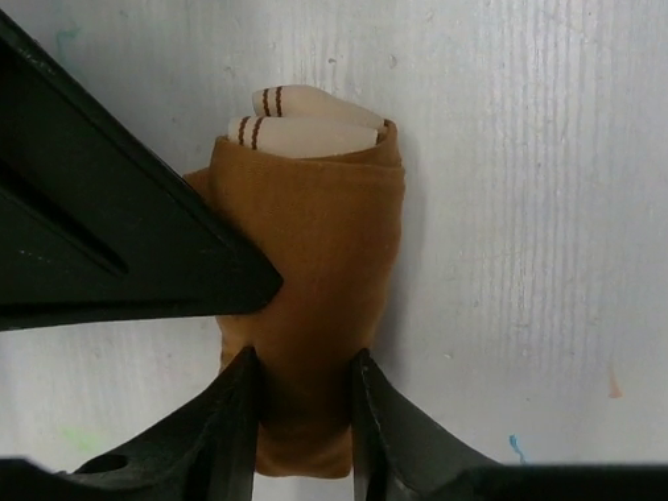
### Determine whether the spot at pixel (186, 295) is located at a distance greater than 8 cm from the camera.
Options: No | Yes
Yes

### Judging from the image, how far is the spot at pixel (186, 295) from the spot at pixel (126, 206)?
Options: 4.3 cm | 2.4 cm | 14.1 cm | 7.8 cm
2.4 cm

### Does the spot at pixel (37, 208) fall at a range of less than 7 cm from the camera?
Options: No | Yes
No

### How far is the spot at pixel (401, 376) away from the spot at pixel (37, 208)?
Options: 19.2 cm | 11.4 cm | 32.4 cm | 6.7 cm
11.4 cm

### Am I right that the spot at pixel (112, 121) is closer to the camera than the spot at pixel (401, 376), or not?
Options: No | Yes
Yes

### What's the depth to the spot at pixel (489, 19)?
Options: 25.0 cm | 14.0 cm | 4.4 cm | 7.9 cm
14.0 cm

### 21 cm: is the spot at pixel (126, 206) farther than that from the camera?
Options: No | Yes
No

